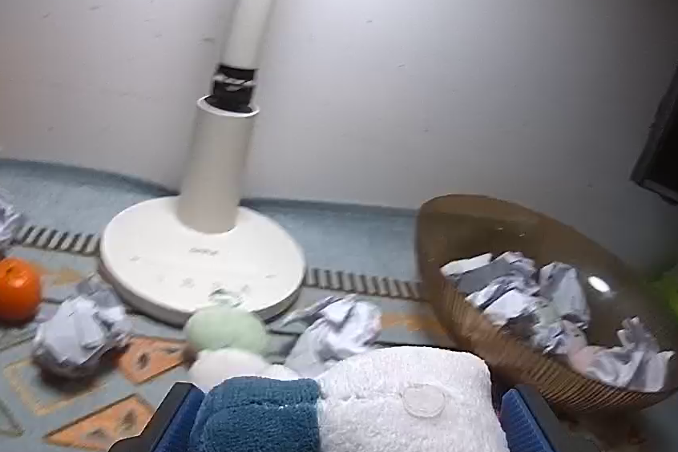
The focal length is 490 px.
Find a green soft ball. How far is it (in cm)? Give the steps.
Pixel: (215, 327)
Endpoints: (185, 327), (267, 331)
Apparent span = √((267 - 185)² + (331 - 327)²) = 82 px
True span ≈ 4.8 cm
Distance from the camera = focal length × true span / apparent span = 490 × 4.8 / 82 = 28.7 cm
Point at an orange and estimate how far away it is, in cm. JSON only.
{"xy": [15, 280], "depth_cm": 24.5}
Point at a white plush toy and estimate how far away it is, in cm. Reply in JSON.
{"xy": [393, 443], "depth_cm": 9.3}
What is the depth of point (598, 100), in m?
0.460
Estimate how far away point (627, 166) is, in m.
0.511
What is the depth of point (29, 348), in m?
0.243
